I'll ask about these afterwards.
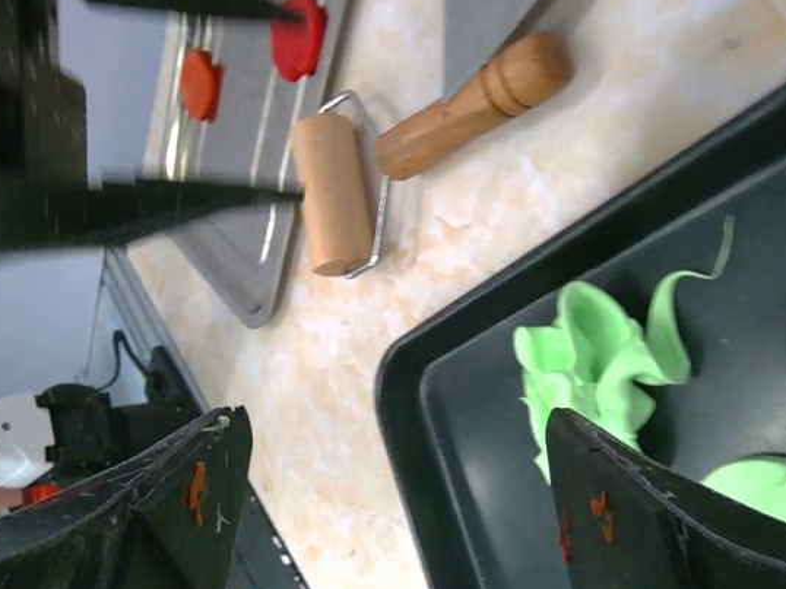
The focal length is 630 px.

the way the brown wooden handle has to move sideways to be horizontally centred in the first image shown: left.
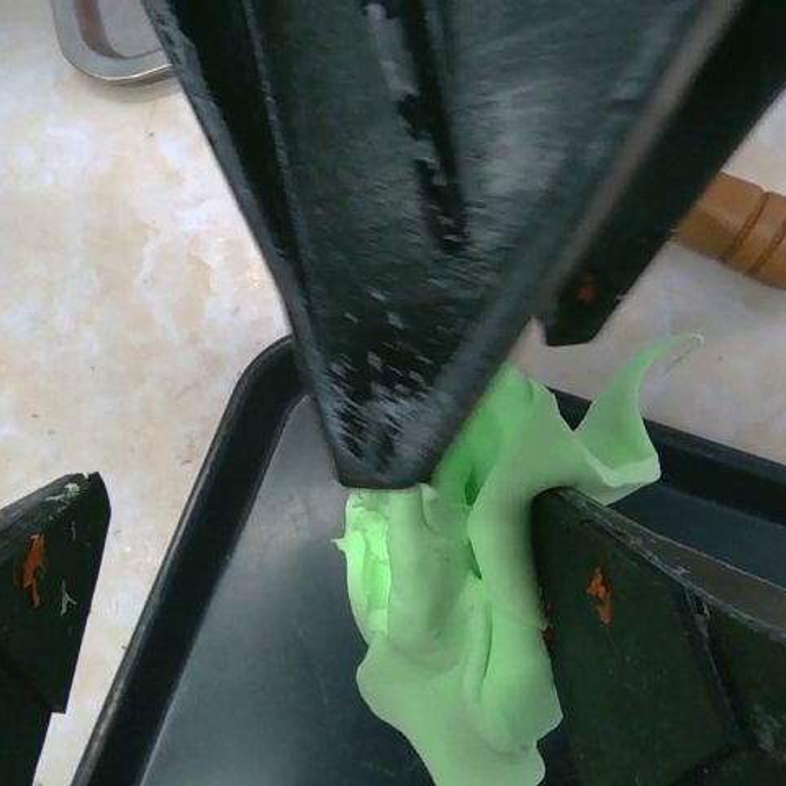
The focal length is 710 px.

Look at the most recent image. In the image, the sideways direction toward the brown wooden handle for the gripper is right.
